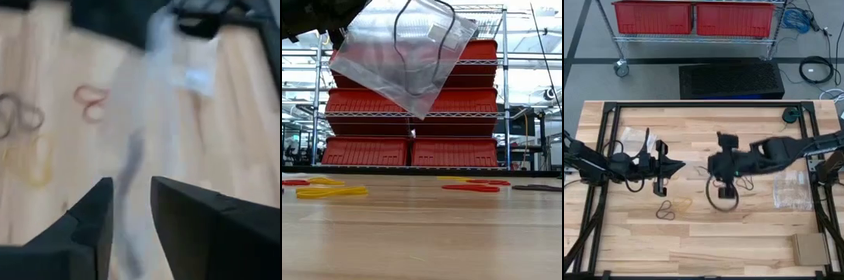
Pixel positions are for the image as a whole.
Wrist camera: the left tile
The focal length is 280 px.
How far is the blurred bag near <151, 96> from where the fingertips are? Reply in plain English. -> Roughly 0.382 m.
